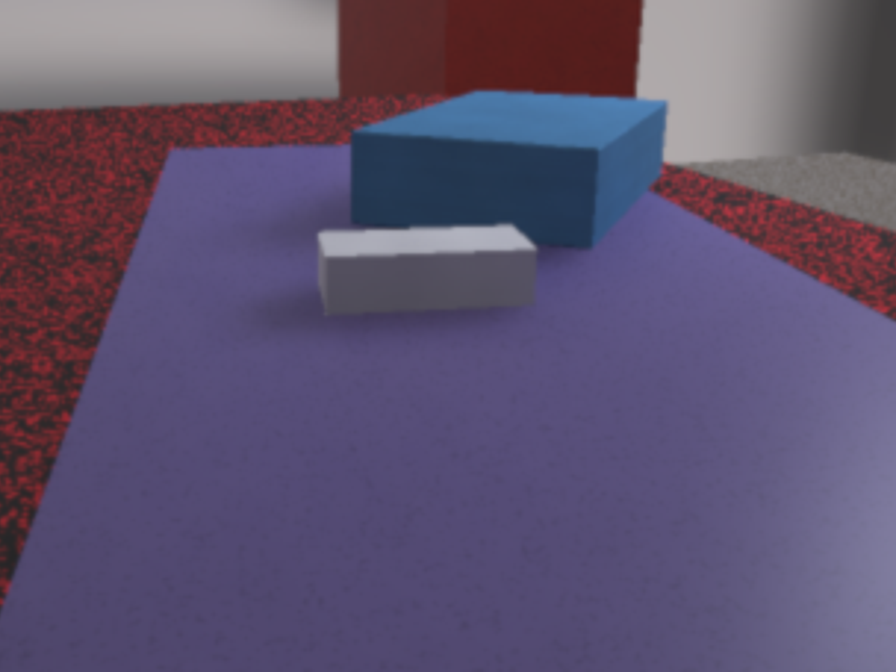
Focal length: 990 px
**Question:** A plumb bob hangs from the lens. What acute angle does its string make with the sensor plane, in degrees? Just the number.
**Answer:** 20

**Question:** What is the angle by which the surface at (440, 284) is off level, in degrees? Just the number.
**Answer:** 90

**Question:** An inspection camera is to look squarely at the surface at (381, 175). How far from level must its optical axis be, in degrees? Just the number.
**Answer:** 0

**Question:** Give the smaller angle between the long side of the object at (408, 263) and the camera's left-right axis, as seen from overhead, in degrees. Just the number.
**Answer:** 11

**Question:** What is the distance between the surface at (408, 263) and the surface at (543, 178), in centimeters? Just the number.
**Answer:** 10

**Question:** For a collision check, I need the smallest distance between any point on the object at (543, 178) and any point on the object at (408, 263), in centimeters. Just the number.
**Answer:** 5

